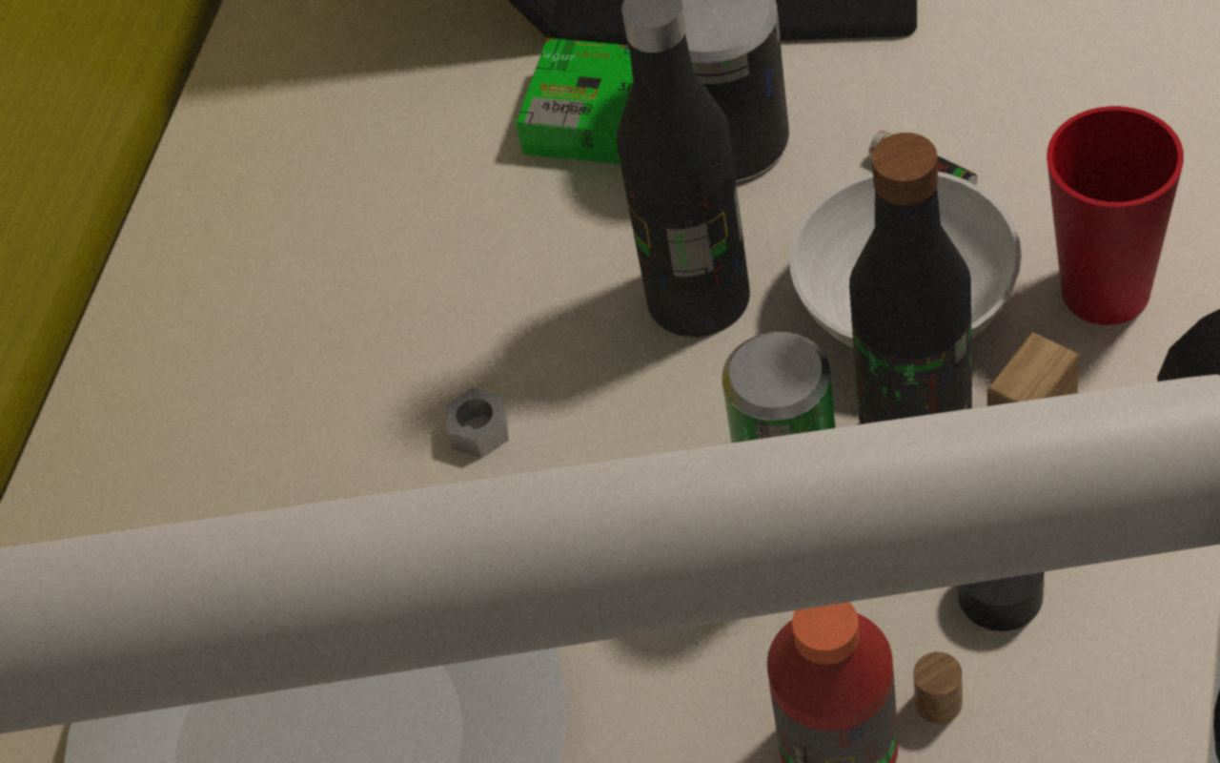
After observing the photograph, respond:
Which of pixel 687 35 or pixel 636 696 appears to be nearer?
pixel 636 696

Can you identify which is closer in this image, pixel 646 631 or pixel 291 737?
pixel 646 631

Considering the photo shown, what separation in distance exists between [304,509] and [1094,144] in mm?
654

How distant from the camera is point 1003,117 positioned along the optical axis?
4.507ft

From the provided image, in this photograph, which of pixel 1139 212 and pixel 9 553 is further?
pixel 1139 212

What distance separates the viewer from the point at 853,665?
41.37 inches

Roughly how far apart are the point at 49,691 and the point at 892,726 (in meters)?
0.52

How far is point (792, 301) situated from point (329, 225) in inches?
11.43

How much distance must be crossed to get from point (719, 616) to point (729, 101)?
63.2 cm

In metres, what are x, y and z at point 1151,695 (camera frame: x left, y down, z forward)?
(-0.268, 0.155, 1.136)

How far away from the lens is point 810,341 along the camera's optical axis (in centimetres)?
112.8

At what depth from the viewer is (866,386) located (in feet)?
3.85

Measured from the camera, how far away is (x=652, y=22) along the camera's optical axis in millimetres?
1133

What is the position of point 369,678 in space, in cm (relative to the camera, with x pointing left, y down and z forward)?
(12.5, 15.5, 119.6)

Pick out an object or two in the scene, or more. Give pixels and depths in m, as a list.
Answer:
- box [576, 101]: 1.387 m

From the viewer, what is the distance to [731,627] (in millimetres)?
1191

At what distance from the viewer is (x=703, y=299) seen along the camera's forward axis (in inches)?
50.38

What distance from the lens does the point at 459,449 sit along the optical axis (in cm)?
127.8
